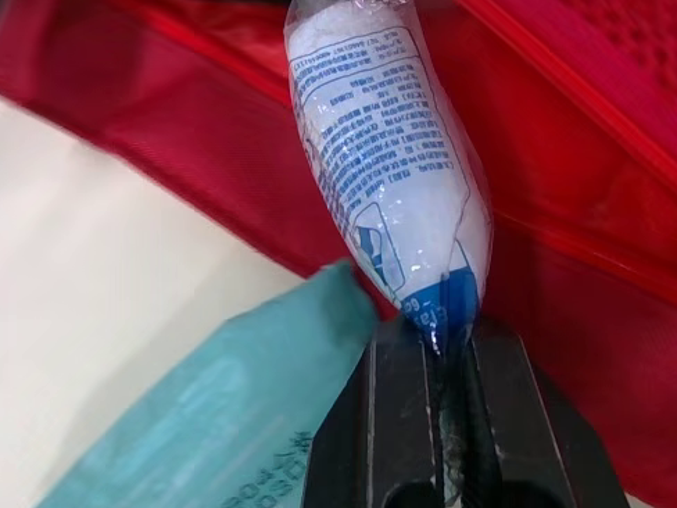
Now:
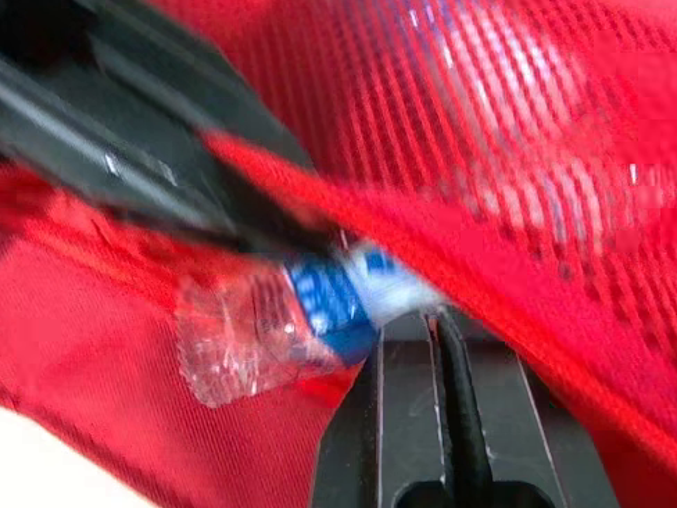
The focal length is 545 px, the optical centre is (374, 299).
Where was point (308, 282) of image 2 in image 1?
moved
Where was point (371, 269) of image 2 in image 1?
moved
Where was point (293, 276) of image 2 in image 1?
moved
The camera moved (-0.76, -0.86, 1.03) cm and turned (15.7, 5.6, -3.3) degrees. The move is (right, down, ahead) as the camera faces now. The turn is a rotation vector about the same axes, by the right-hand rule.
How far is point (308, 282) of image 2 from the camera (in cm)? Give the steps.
Same point in image 1: it moved, so can't triangulate
Depth by eye ≈ 10.2 cm
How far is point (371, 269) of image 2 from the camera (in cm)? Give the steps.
Same point in image 1: it moved, so can't triangulate
Depth by eye ≈ 9.7 cm
